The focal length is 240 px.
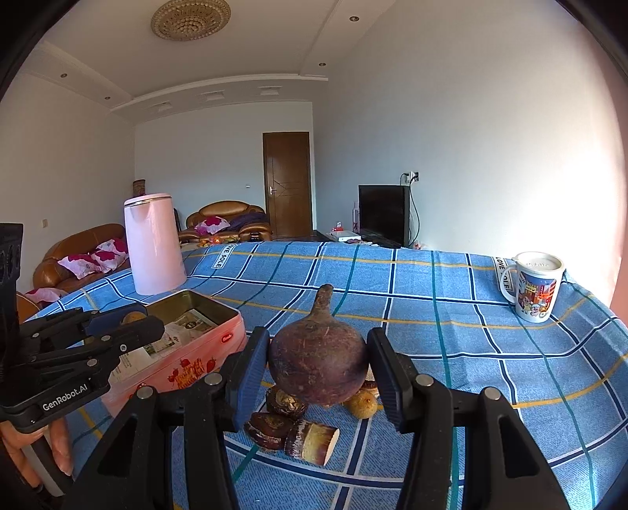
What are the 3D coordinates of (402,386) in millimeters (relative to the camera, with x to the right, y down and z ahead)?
(29, 40, 73)

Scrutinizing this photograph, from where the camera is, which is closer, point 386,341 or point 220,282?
point 386,341

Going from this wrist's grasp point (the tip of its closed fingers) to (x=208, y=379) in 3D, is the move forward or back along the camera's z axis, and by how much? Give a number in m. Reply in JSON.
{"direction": "back", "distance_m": 0.055}

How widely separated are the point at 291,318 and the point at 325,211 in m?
3.732

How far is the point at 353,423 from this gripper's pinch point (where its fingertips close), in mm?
110

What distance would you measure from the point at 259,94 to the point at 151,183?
2520mm

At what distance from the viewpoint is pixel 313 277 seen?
18.14 inches

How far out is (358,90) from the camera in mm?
2115

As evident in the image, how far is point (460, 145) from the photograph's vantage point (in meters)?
1.089

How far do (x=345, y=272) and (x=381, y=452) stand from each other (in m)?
0.340

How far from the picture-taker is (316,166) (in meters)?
4.146

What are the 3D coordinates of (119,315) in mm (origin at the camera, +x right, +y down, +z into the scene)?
(-157, 36, 141)

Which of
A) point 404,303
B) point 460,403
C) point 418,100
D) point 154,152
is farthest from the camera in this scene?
point 154,152

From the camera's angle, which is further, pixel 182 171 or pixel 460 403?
pixel 182 171

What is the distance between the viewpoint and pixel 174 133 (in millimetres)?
3341

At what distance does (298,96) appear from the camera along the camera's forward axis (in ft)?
11.627

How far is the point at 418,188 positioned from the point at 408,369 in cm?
179.1

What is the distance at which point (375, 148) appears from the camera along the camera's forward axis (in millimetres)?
2090

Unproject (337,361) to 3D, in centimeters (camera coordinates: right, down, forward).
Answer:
(0.9, 3.8, 9.5)

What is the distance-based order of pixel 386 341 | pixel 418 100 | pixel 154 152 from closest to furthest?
pixel 386 341 < pixel 418 100 < pixel 154 152

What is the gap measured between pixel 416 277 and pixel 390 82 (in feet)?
6.716

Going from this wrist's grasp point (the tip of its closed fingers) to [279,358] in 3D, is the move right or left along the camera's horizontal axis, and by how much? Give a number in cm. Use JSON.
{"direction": "left", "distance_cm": 1.8}

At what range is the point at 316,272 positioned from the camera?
1.529 ft

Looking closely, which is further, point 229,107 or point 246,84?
point 229,107

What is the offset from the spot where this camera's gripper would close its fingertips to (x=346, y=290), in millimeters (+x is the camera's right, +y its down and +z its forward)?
(52, -1, 295)

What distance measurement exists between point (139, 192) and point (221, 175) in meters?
1.649

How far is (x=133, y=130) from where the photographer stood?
9.821 ft
